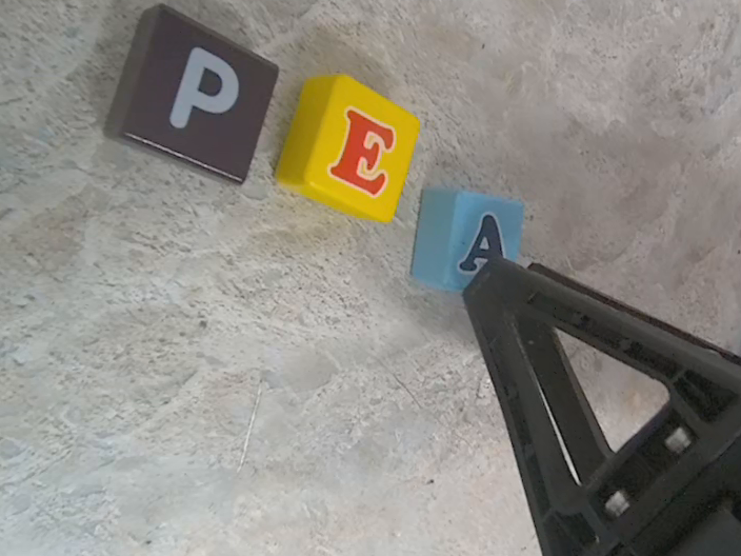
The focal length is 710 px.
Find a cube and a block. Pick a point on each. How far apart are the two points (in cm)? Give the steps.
Cube: pixel (471, 225), depth ≈ 21.3 cm
Block: pixel (351, 138), depth ≈ 18.2 cm
Difference in the image plane ≈ 3.6 cm
Depth difference = 21.3 − 18.2 = 3.1 cm
Distance = √(difference in the image plane² + depth difference²) = √(3.6² + 3.1²) = 4.8 cm
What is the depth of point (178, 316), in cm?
17.7
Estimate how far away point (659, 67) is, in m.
0.289
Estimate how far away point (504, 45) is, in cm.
23.4
